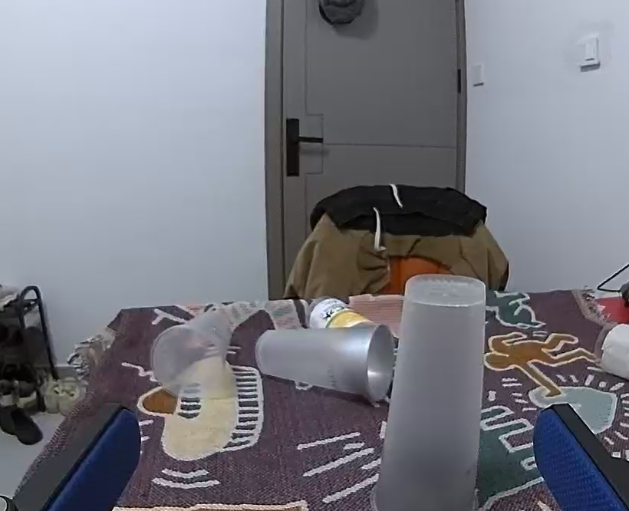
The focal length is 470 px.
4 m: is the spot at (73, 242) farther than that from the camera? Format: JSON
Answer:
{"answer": false}
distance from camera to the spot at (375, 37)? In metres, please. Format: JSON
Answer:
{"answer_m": 1.86}
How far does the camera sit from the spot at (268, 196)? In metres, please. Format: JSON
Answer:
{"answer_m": 1.93}
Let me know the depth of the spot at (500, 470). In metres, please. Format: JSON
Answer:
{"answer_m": 0.37}
